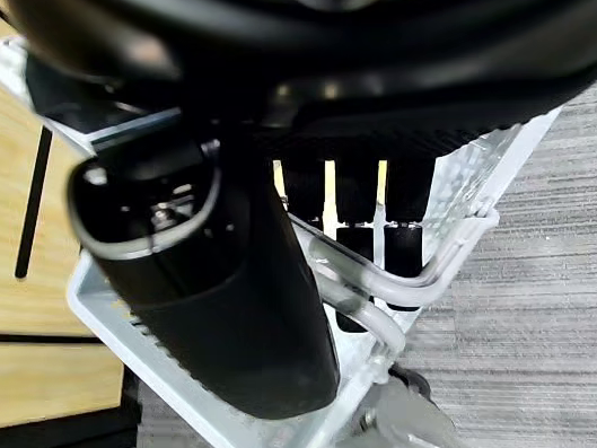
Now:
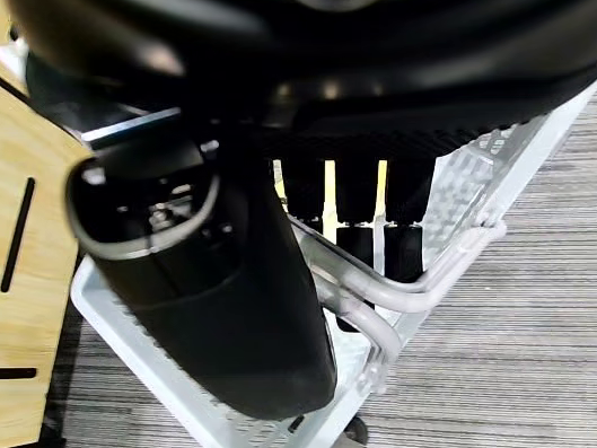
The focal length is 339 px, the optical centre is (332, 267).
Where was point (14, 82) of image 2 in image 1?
hidden
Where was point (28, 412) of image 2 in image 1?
[110, 378]
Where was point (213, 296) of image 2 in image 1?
on the gripper
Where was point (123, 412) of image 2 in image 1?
hidden
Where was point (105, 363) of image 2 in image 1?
hidden
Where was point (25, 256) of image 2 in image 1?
hidden
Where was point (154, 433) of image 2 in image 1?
hidden
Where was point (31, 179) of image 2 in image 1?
hidden
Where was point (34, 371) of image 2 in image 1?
hidden
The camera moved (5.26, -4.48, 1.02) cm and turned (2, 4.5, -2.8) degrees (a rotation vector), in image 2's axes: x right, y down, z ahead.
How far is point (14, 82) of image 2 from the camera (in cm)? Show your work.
Match in image 1: hidden, so can't triangulate
Depth by eye ≈ 56.7 cm
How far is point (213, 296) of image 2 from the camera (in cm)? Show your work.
Match in image 1: it moves with the camera, so can't triangulate
Depth by eye ≈ 7.0 cm
